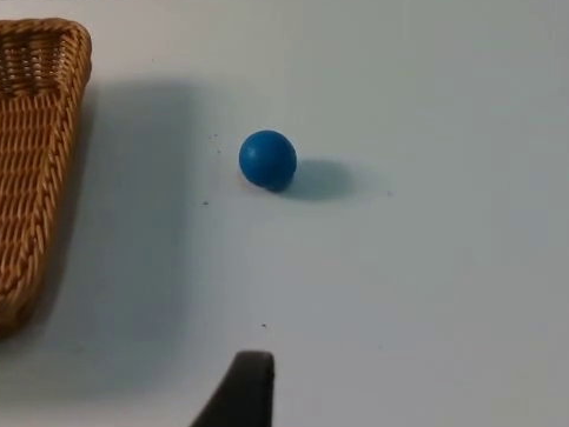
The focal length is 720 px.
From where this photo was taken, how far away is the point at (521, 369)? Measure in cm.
42.2
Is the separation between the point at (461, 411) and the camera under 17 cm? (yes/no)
No
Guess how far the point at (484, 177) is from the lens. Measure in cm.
52.9
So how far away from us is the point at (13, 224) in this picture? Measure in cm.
51.7
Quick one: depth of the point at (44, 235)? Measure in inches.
18.4
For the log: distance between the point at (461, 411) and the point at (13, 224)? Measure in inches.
12.9
